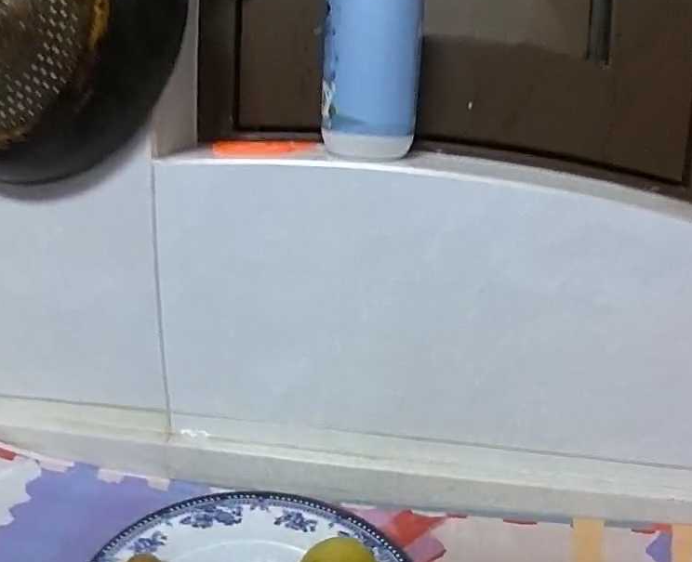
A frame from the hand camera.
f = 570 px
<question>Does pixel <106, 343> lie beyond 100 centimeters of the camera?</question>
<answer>no</answer>
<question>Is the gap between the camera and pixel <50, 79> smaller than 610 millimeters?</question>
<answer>yes</answer>
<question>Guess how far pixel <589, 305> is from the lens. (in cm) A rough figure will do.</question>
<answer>35 centimeters</answer>
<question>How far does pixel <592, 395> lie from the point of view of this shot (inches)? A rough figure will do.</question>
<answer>14 inches</answer>
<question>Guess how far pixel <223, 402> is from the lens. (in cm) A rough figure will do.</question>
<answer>40 centimeters</answer>
